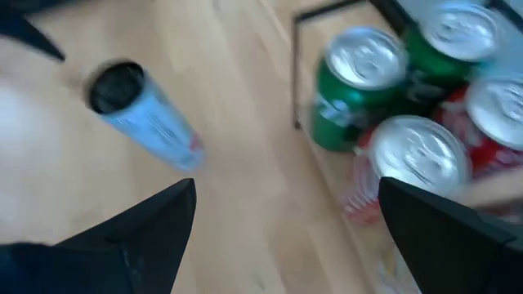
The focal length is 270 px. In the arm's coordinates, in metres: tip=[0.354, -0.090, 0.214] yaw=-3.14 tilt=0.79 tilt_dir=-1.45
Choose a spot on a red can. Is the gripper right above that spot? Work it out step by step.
Red can: pixel (480, 113)
Going straight down, the gripper lands at: (293, 239)
Offset right in the image ≈ 0.122 m
Offset up in the image ≈ 0.060 m
Image right, in the arm's axes = (cos(yaw), sin(yaw)) = (cos(-3.14), sin(-3.14)) = (-1.000, -0.002)
Image up, in the arm's axes = (-sin(yaw), cos(yaw)) = (0.002, -1.000)
Move = offset right * image right + offset up * image up = 0.122 * (-1.000, -0.002) + 0.060 * (0.002, -1.000) = (-0.122, -0.060) m
Target = tip + move = (0.354, -0.090) + (-0.122, -0.060) = (0.232, -0.150) m
Distance to move = sqrt((-0.122)^2 + (-0.060)^2) = 0.136 m
Lined up (within 0.02 m)? 0.136 >= 0.02, so no
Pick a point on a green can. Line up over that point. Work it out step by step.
Green can: pixel (453, 40)
Going straight down, the gripper lands at: (293, 239)
Offset right in the image ≈ 0.121 m
Offset up in the image ≈ 0.119 m
Image right, in the arm's axes = (cos(yaw), sin(yaw)) = (cos(-3.14), sin(-3.14)) = (-1.000, -0.002)
Image up, in the arm's axes = (-sin(yaw), cos(yaw)) = (0.002, -1.000)
Move = offset right * image right + offset up * image up = 0.121 * (-1.000, -0.002) + 0.119 * (0.002, -1.000) = (-0.121, -0.119) m
Target = tip + move = (0.354, -0.090) + (-0.121, -0.119) = (0.233, -0.209) m
Distance to move = sqrt((-0.121)^2 + (-0.119)^2) = 0.170 m
Lined up before moving (within 0.02 m)? 0.170 >= 0.02, so no
